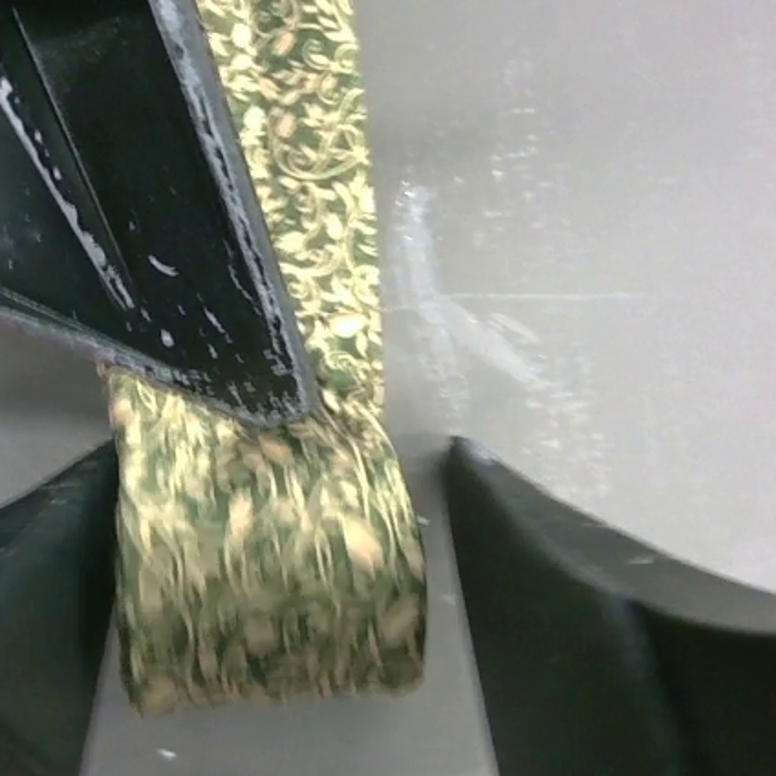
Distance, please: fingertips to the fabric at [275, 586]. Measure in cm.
4.1 centimetres
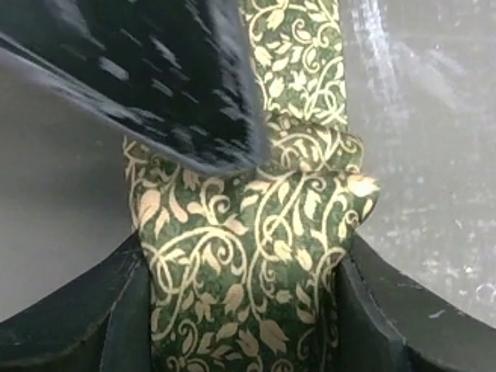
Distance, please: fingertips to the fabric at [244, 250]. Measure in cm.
3.8 centimetres
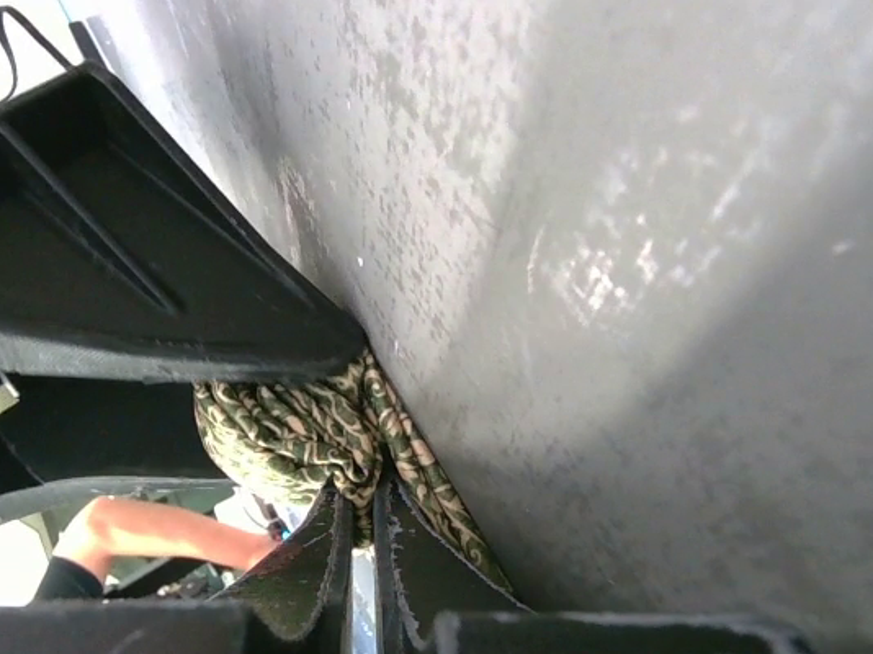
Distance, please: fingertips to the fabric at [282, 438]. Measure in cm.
2.8 centimetres
